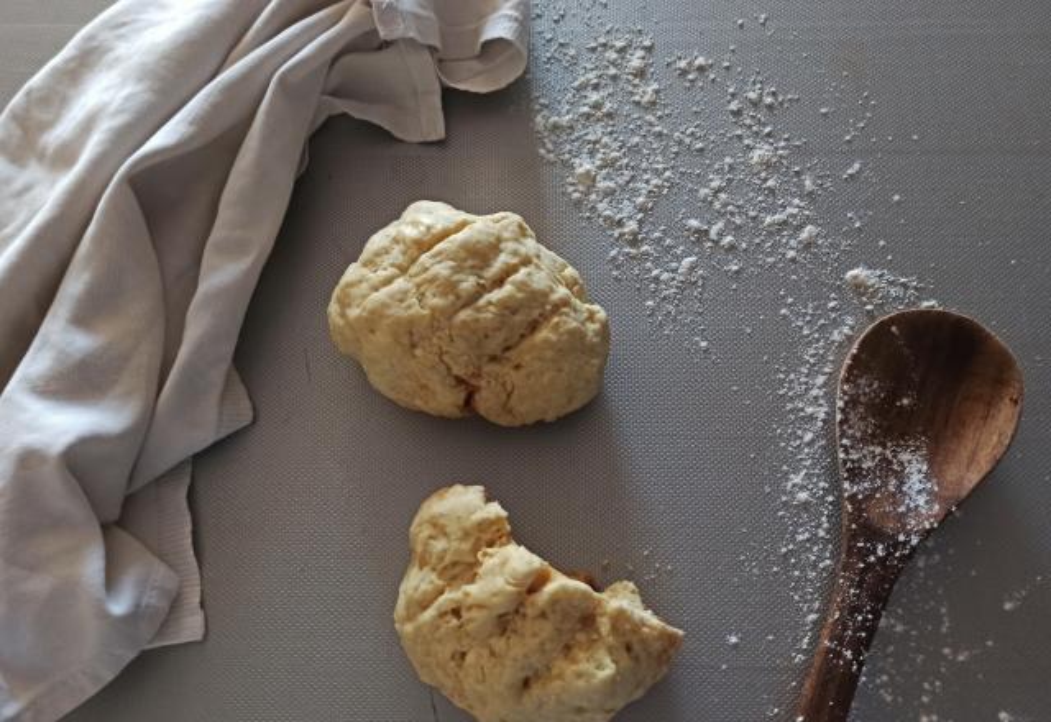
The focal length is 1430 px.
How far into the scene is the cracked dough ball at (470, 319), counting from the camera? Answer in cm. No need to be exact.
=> Approx. 51 cm.
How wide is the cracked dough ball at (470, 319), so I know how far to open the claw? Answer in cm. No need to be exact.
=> Approx. 10 cm.
